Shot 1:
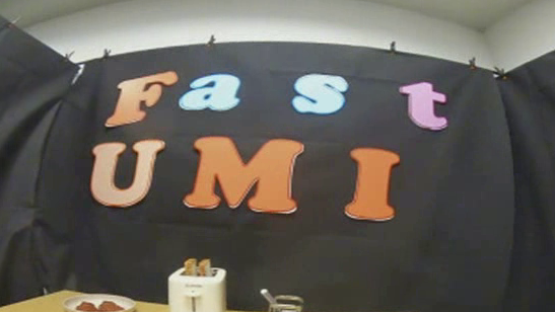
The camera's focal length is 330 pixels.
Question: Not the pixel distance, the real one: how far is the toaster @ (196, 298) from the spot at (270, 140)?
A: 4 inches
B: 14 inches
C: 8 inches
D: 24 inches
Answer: D

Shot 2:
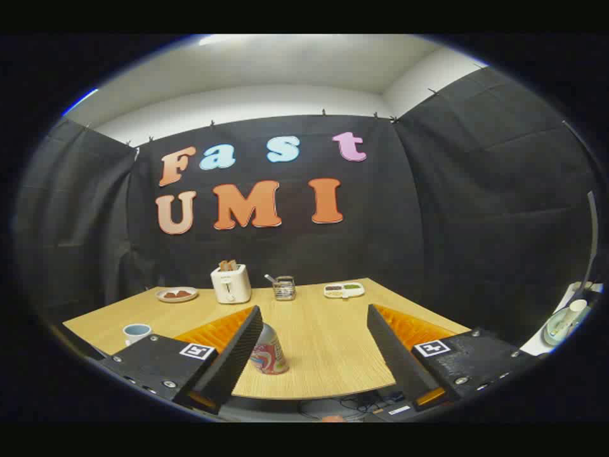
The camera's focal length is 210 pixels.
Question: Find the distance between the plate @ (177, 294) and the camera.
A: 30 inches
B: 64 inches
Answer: A

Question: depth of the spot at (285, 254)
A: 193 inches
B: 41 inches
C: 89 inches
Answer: B

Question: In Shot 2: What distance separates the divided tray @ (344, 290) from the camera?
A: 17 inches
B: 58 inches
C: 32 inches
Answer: C

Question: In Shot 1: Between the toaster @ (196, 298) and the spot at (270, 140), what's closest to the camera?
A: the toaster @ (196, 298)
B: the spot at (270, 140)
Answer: A

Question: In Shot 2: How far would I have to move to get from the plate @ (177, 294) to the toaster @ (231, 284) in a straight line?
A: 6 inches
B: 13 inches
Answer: B

